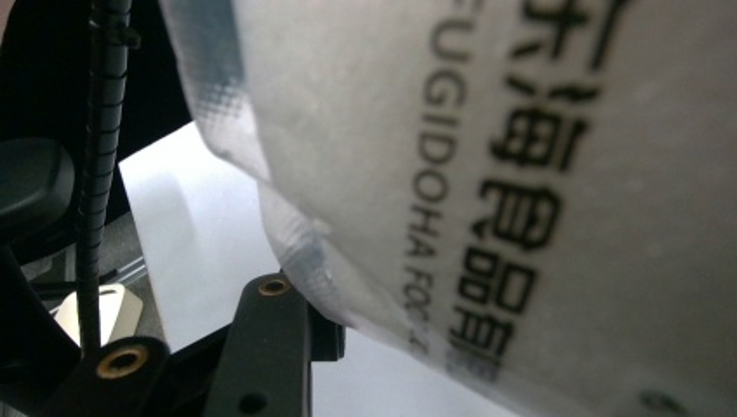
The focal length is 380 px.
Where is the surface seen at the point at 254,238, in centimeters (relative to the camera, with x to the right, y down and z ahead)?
(-7.8, 2.1, 26.3)

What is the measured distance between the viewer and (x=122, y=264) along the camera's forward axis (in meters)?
1.22

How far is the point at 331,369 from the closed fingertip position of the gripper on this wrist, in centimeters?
11.4

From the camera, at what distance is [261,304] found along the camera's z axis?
0.08 m

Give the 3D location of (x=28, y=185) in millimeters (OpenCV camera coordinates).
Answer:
(-195, -14, 216)

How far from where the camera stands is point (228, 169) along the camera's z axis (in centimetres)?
31.7

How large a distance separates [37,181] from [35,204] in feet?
0.06

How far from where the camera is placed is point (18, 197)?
20.9 centimetres

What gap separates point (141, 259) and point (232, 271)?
1150mm

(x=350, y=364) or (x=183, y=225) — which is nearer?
(x=350, y=364)

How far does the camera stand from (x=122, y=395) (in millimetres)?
58

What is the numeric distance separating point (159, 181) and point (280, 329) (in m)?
0.31

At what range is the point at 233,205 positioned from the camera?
0.29 meters

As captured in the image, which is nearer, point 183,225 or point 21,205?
point 21,205

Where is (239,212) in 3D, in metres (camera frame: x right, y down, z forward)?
(-0.096, 0.003, 0.282)

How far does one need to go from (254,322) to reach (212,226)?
0.23 m

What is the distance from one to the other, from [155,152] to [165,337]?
0.657 feet

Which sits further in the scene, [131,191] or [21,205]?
[131,191]

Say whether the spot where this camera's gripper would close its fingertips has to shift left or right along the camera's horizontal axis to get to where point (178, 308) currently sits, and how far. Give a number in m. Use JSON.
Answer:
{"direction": "left", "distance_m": 0.131}

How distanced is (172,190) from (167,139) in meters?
0.08

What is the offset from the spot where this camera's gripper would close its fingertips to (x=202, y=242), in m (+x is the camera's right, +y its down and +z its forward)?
(-0.128, 0.016, 0.161)

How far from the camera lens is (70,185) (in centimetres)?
24.0

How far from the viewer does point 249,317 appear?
0.244 ft

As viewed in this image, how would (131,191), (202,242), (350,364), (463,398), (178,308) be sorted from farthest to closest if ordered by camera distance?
(131,191) > (202,242) > (178,308) > (350,364) > (463,398)

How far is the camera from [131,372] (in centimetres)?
6.2

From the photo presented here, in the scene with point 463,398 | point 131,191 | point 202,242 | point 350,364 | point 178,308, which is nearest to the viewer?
point 463,398
